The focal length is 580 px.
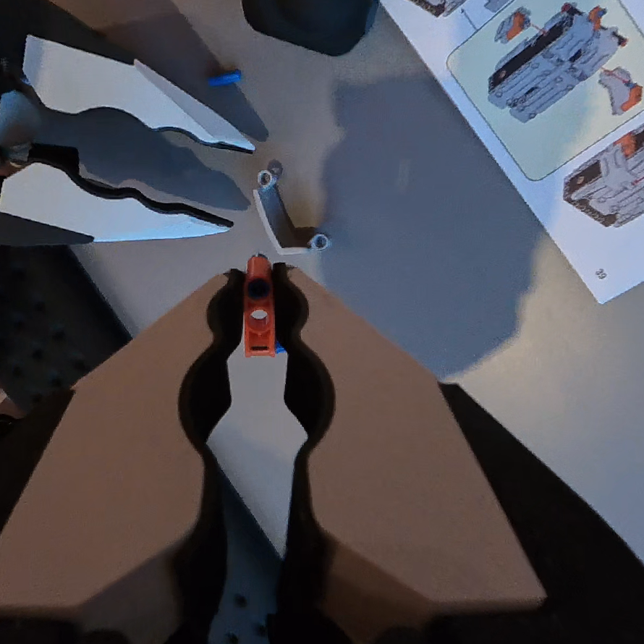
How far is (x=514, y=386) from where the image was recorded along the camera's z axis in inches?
11.27

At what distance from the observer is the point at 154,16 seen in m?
0.285

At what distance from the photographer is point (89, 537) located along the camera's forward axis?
6.8 cm

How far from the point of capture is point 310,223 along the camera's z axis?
0.958 feet

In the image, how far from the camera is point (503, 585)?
2.69 inches

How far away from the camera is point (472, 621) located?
0.212 feet

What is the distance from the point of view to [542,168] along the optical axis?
25.7cm

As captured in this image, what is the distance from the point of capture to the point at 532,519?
7.6 cm

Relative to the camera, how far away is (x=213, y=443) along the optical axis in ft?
1.130
